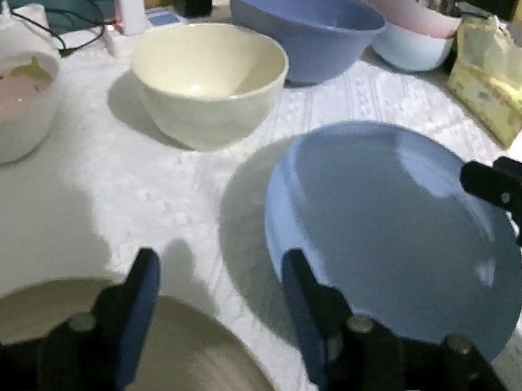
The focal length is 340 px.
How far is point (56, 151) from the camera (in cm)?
26.7
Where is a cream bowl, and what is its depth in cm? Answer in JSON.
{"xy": [212, 80], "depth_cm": 31.1}
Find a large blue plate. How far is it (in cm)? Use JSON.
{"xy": [382, 219], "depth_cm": 21.8}
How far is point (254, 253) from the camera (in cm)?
21.1
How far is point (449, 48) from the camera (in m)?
0.32
